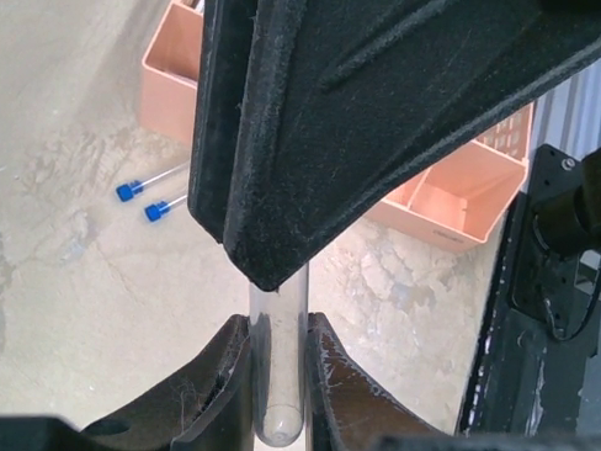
Compare the depth of pixel 352,309 and pixel 298,201. Which is farther?
A: pixel 352,309
B: pixel 298,201
A: pixel 352,309
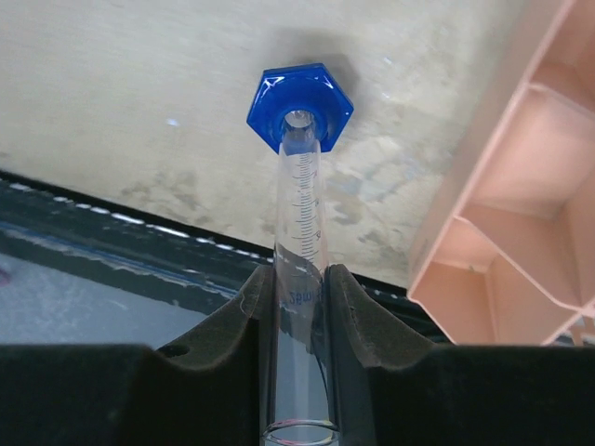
Compare the depth of pixel 443,211 and pixel 347,349. Which is farther?
A: pixel 347,349
B: pixel 443,211
B: pixel 443,211
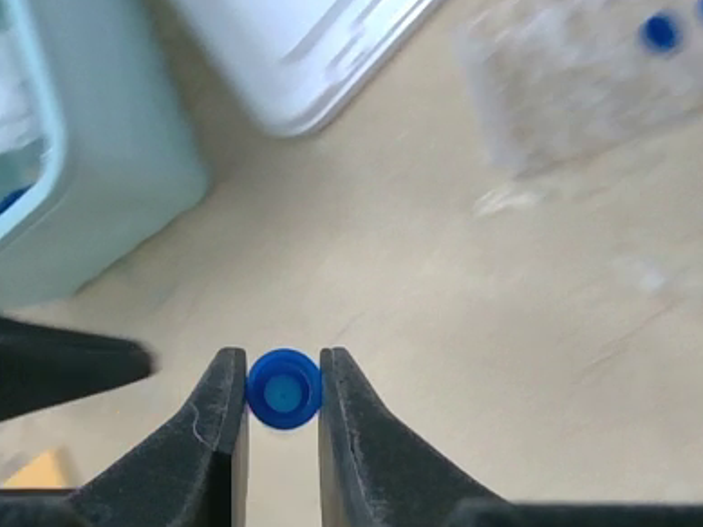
Compare the depth of pixel 534,226 and pixel 127,361. Which is farther?
A: pixel 127,361
B: pixel 534,226
B: pixel 534,226
